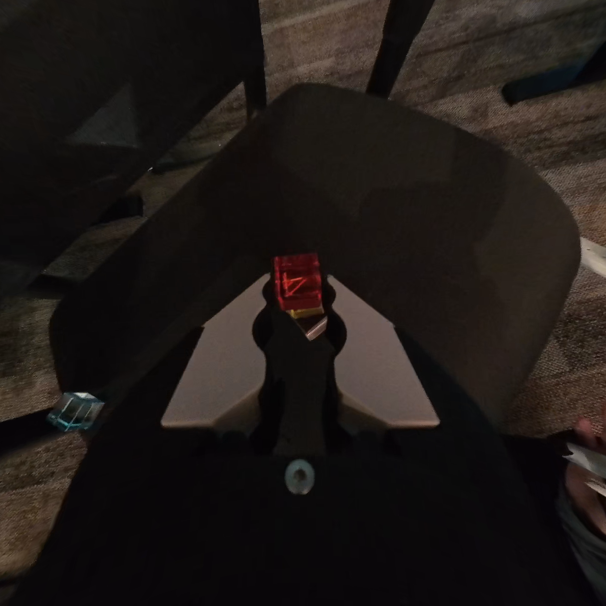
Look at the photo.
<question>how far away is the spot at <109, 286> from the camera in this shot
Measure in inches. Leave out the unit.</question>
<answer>12.0</answer>
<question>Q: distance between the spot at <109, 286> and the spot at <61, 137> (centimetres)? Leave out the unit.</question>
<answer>15.2</answer>
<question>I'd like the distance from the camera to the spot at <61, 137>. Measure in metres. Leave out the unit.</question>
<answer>0.245</answer>
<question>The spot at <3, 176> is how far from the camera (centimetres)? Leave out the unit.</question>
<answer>23.0</answer>
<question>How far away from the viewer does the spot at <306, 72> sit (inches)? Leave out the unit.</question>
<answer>38.4</answer>
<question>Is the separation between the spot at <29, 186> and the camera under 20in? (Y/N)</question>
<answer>Y.</answer>
